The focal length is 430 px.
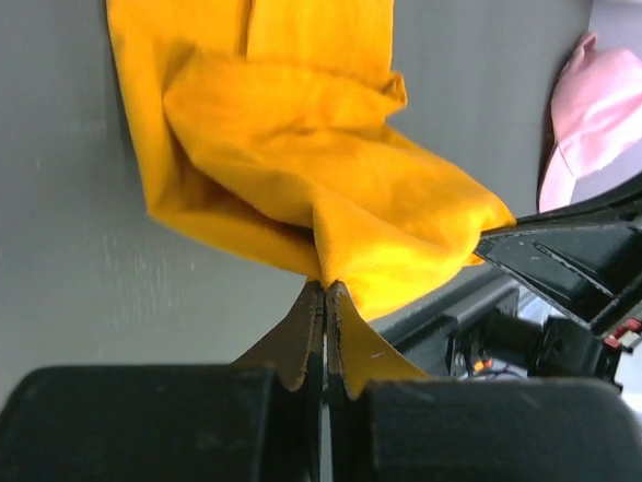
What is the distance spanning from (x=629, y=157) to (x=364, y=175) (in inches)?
26.09

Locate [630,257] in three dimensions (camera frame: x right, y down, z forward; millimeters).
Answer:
(169, 9, 230)

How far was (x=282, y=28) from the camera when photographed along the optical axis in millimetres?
225

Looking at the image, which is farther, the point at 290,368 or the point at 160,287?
the point at 160,287

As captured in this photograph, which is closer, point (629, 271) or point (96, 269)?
point (96, 269)

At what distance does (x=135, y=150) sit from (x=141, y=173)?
2.1cm

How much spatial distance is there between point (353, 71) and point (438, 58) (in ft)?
0.43

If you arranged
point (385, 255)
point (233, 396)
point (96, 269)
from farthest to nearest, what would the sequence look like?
point (96, 269)
point (385, 255)
point (233, 396)

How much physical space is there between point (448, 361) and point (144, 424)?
51.1 centimetres

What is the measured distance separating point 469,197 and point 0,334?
0.23 metres

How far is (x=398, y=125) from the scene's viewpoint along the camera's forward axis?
0.34m

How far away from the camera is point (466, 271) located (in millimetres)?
505

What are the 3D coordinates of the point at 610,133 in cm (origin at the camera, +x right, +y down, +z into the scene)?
(38.1, -14.1, 55.2)

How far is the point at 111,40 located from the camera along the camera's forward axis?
18.1 cm

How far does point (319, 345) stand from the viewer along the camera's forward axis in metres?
0.09

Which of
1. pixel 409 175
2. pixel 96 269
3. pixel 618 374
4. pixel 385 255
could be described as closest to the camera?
pixel 385 255

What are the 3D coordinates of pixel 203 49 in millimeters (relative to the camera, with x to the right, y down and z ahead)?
(-55, -91, 201)

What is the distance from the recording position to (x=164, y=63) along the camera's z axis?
190 millimetres

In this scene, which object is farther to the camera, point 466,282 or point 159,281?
point 466,282

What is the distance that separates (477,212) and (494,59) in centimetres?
28.8

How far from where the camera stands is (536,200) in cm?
62.6

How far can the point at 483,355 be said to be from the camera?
542 mm

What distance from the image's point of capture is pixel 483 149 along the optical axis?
0.46m
